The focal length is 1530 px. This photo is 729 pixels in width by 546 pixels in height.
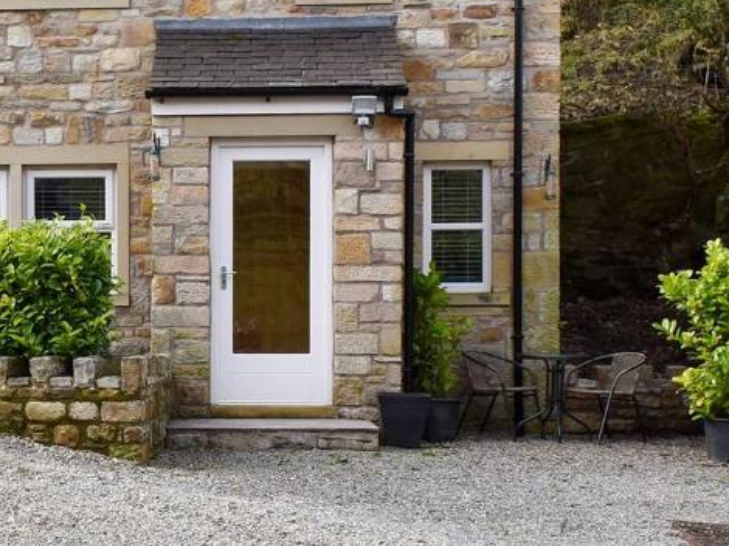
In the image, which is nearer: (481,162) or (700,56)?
(481,162)

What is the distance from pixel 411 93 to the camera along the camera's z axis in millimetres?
13737

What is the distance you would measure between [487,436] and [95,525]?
20.2ft

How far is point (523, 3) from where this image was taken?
45.0 ft

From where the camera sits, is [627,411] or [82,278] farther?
[627,411]

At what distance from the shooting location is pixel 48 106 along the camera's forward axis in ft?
44.7

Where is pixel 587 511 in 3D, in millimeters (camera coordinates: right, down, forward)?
(1370, 1476, 9819)

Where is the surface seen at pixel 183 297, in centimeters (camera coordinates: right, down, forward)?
(-145, 20, 1227)

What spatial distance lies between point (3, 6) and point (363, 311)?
175 inches

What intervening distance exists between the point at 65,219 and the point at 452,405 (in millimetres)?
3833

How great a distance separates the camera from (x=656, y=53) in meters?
20.0

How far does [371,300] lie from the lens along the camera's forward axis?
12238mm

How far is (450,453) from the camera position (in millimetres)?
12257

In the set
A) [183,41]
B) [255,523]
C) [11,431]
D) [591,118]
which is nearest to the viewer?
[255,523]

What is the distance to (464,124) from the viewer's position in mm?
13792

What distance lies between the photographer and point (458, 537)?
8.55 metres

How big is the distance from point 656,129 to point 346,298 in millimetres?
6678

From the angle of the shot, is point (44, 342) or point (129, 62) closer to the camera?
point (44, 342)

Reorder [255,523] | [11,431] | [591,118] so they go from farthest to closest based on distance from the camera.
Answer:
[591,118] > [11,431] > [255,523]

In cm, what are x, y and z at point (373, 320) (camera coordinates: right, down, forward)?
(6, 37, 1225)

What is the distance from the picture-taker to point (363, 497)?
986cm

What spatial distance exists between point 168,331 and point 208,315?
0.35 metres

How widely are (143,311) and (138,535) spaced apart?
237 inches
